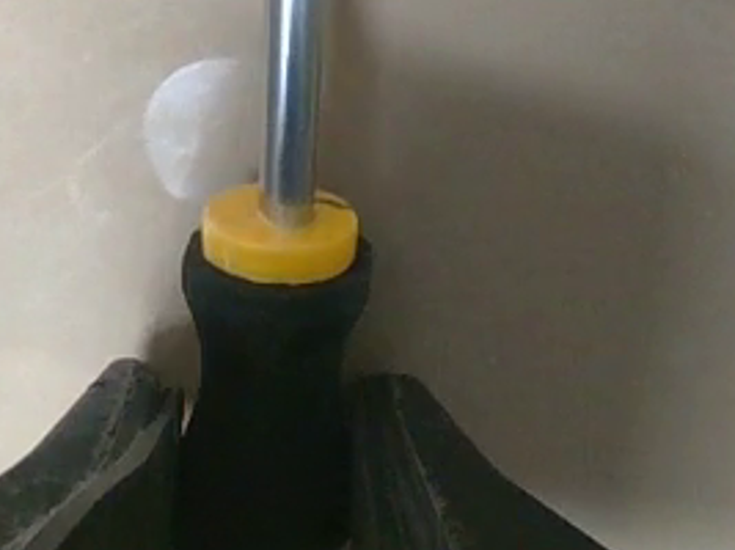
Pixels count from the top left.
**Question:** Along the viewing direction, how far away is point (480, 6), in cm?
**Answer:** It's roughly 12.7 cm from the lens.

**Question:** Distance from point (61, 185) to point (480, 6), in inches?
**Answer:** That's roughly 2.1 in.

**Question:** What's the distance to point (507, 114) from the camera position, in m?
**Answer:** It's 0.132 m away.

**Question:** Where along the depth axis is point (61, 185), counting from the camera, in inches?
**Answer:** 5.6 in, roughly.

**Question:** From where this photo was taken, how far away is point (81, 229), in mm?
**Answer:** I'd say 144 mm.

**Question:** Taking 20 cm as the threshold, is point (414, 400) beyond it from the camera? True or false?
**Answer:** False

